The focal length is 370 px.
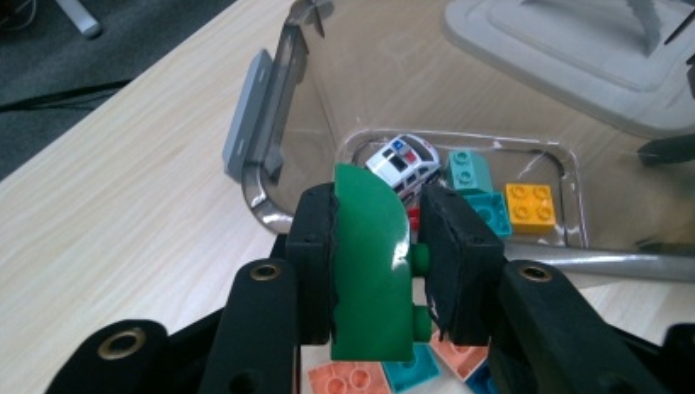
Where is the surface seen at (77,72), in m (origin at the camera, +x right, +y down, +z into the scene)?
(-0.971, -0.449, 1.311)

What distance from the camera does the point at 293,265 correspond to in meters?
0.078

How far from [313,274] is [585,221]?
278 mm

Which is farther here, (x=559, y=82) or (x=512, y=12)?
(x=512, y=12)

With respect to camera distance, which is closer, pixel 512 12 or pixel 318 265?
pixel 318 265

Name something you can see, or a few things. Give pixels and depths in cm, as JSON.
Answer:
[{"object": "grey latch", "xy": [245, 121], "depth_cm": 21.0}, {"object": "orange-yellow brick", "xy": [532, 204], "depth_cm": 26.5}, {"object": "white toy car", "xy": [406, 160], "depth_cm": 27.0}, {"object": "green rounded brick", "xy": [372, 267], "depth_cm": 9.2}]

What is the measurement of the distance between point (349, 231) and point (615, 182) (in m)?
0.289

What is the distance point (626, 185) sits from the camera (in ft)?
0.950

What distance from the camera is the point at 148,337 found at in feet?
0.193

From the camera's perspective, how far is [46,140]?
1190 mm

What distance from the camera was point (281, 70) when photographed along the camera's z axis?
8.37 inches

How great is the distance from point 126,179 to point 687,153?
0.462 m

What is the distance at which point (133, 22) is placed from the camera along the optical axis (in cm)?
139.5

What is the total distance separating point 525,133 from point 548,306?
0.291m

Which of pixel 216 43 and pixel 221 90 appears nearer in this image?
pixel 221 90

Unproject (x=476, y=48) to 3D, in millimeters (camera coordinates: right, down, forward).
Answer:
(125, -144, 356)

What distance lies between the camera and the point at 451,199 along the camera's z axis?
0.099 meters

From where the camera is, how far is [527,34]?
13.82 inches
